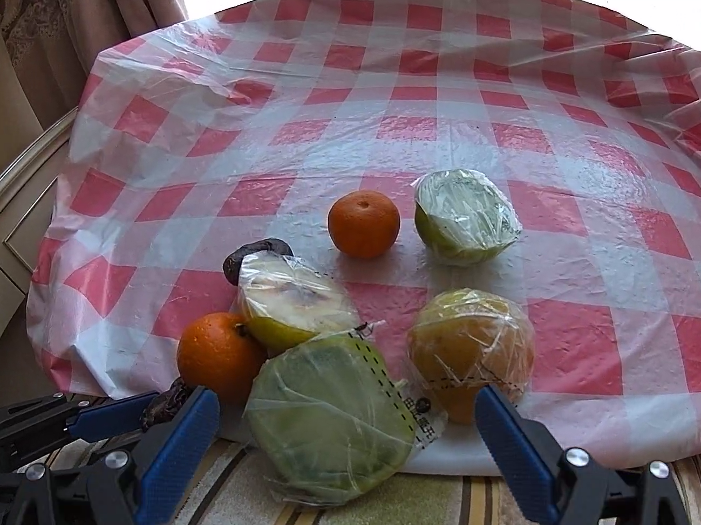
* **grip width for the orange @ x=362, y=220:** 4.1cm.
* **farther object (the green fruit @ x=326, y=412 | the orange @ x=362, y=220):** The orange.
